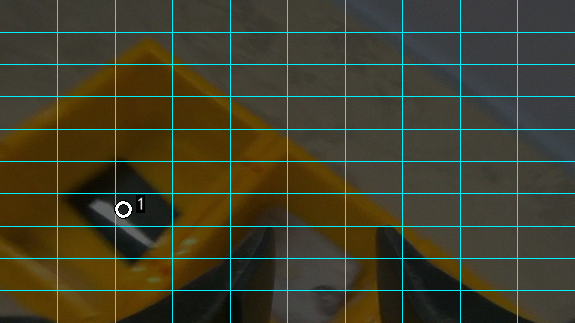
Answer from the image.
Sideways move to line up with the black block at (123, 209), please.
0.150 m to the left
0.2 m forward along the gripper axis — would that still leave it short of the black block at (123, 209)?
No
